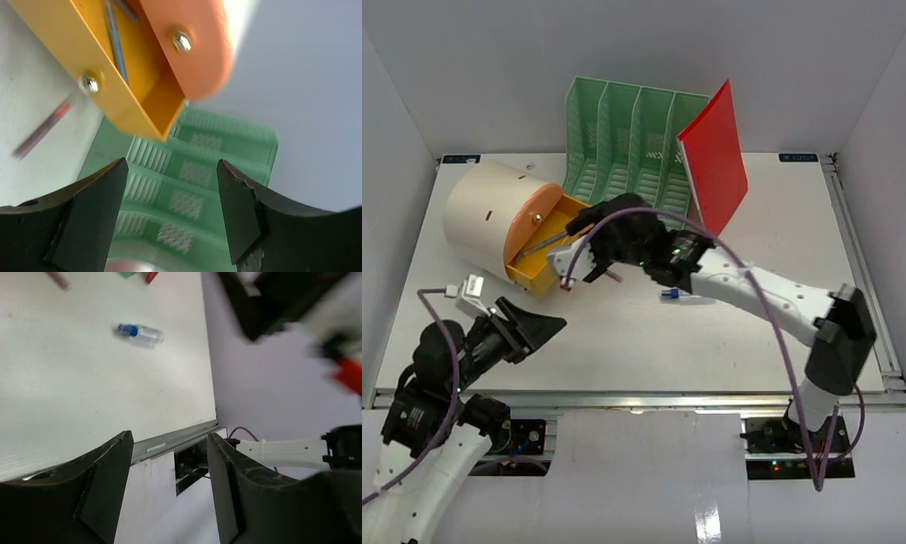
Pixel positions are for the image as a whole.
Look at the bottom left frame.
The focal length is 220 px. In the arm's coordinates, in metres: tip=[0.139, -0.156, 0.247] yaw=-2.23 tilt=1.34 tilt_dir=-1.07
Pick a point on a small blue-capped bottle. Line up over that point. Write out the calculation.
Small blue-capped bottle: pixel (139, 333)
Spot straight below the gripper: (5, 444)
Error right in the image ≈ 0.195 m
Error up in the image ≈ 0.241 m
Image right, in the arm's axes = (cos(yaw), sin(yaw)) = (cos(-2.23), sin(-2.23)) = (-0.612, -0.790)
Image up, in the arm's axes = (-sin(yaw), cos(yaw)) = (0.790, -0.612)
Move = error right × image right + error up × image up = 0.195 × (-0.612, -0.790) + 0.241 × (0.790, -0.612) = (0.071, -0.302) m
Target = tip + move = (0.139, -0.156) + (0.071, -0.302) = (0.210, -0.458) m
Length of the move = √(0.071² + (-0.302)²) = 0.310 m
Already lined up (within 0.02 m)? 0.310 ≥ 0.02, so no
